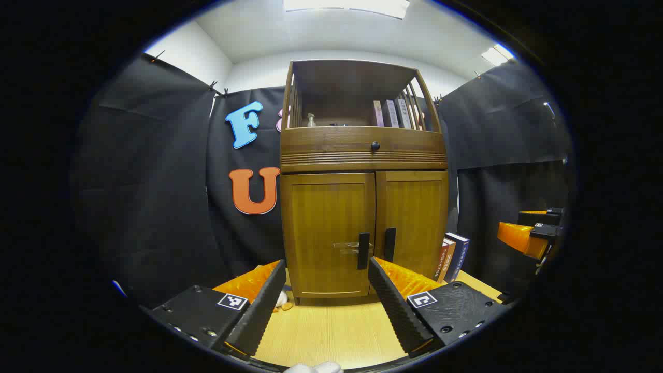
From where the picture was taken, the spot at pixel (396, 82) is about 0.590 m away.
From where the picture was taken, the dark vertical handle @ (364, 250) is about 0.442 m away.
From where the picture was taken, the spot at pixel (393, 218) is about 0.460 m away.
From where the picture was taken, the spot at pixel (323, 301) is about 0.529 m away.
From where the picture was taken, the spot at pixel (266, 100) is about 0.883 m away.
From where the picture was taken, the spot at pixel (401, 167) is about 0.447 m away.
